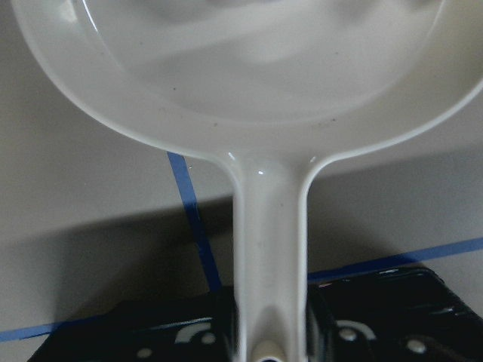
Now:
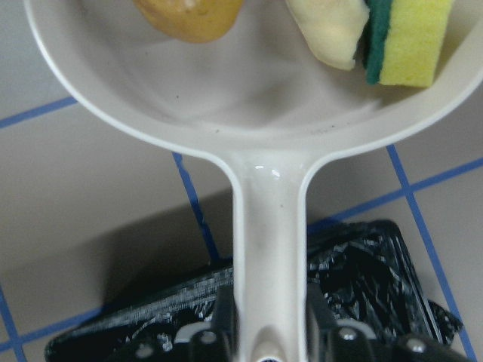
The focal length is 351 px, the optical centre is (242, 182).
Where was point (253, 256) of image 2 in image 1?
moved
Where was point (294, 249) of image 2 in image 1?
moved
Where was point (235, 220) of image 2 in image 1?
moved
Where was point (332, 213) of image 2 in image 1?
[408, 250]
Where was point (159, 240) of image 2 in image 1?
[134, 253]
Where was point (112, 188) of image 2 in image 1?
[56, 167]
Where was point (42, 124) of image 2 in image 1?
out of view
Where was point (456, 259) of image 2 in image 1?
out of view
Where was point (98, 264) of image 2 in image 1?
[43, 271]
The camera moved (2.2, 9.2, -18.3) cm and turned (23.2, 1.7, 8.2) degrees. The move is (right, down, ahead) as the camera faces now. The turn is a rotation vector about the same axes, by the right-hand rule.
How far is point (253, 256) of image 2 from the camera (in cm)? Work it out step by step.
In image 1: it moved, so can't triangulate
Depth ≈ 14.3 cm
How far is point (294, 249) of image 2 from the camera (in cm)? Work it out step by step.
In image 1: it moved, so can't triangulate
Depth ≈ 14.2 cm
